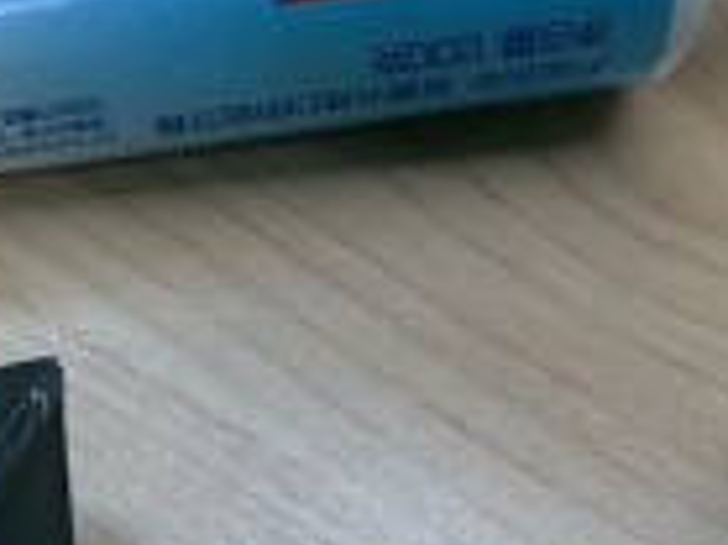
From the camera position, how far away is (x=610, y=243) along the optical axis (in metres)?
0.124

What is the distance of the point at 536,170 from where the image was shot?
13.0 cm

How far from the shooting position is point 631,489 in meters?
0.108

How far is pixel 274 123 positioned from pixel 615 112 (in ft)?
0.136

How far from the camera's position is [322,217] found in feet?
0.417

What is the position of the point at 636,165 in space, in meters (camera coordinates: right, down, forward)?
(0.031, -0.012, 0.131)

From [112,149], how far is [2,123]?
0.45 inches

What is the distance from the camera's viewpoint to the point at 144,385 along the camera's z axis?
0.115 metres

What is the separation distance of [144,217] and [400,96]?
3.2 centimetres

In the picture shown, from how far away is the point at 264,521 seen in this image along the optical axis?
0.107 m

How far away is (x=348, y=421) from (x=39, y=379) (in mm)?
35

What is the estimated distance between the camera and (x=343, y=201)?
5.04 inches

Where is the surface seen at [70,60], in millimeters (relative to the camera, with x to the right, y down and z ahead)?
(-28, -20, 111)

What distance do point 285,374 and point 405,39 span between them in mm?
35

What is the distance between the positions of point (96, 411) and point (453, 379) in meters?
0.036

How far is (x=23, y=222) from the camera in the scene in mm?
127

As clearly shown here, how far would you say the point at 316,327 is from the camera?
0.119 m

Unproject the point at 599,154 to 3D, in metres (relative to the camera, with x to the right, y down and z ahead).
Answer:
(0.027, -0.013, 0.131)
